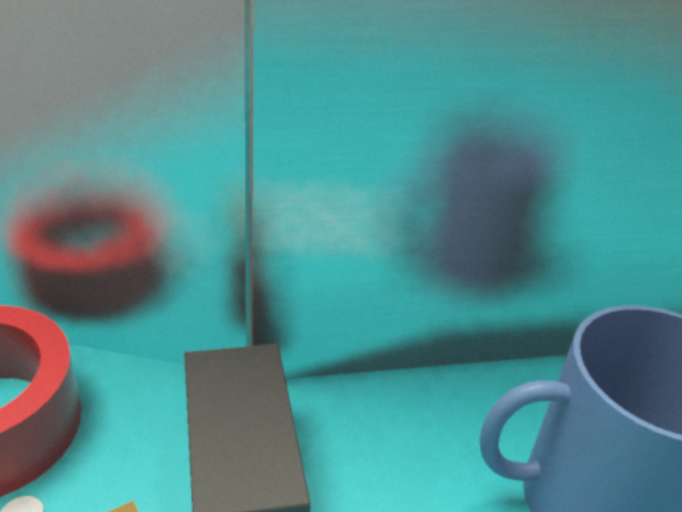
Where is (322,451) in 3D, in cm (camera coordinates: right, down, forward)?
(-1.1, 11.6, 42.2)

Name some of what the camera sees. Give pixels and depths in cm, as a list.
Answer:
- mug (618, 459): 33.2 cm
- box (244, 461): 34.0 cm

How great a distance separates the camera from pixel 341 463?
41.6 centimetres

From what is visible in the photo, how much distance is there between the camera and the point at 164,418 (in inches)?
17.00

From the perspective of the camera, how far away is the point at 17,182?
1.316ft

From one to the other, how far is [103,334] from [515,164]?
0.282 metres

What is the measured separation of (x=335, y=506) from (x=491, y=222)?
7.22 inches

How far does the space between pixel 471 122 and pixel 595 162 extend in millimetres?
84

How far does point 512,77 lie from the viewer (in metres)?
0.361

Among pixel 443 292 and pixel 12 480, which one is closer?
pixel 12 480

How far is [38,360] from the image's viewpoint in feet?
1.386

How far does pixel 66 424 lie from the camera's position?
401 mm

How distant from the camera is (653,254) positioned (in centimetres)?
45.7

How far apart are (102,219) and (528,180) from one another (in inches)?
9.64

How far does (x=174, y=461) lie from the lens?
0.408m

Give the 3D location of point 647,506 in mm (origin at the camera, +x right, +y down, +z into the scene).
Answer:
(144, 118, 339)
